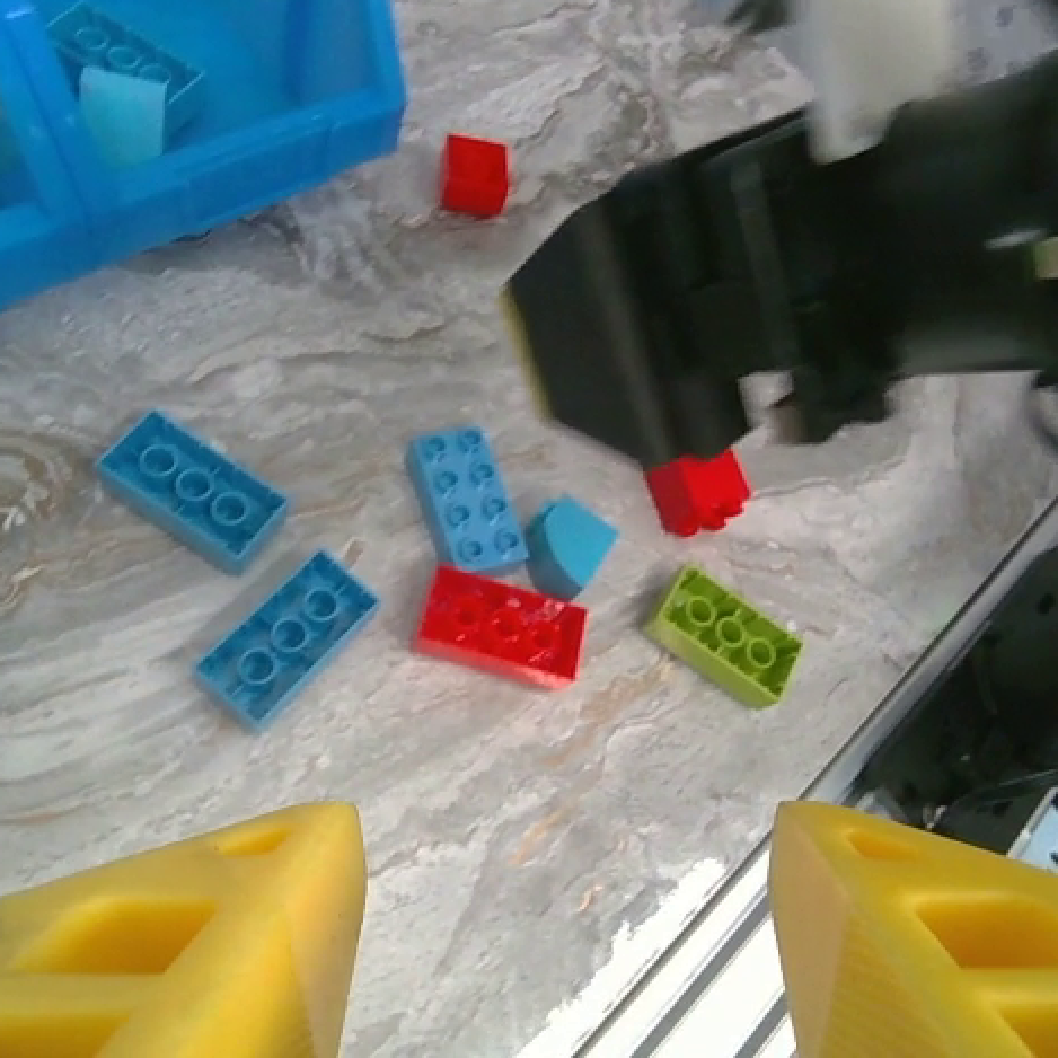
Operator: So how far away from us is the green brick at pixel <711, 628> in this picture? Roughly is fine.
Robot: about 15 inches
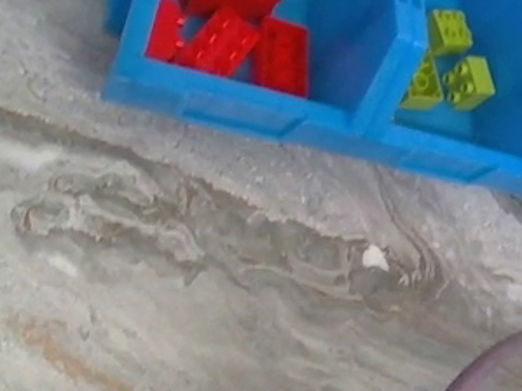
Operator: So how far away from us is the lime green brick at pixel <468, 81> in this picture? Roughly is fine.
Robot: about 21 inches
